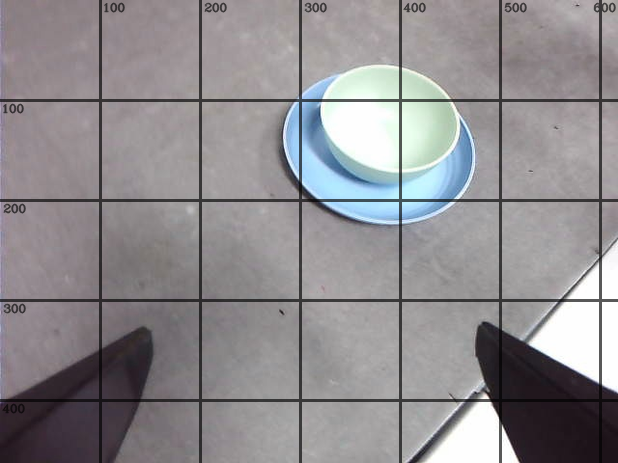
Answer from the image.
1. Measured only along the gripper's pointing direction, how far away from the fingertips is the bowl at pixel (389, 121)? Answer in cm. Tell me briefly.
Roughly 40.3 centimeters.
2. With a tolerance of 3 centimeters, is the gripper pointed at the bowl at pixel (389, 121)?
nope
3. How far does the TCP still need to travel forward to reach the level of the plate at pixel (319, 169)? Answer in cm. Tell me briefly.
34.4 centimeters or so.
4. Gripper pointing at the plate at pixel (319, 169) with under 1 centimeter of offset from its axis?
nope
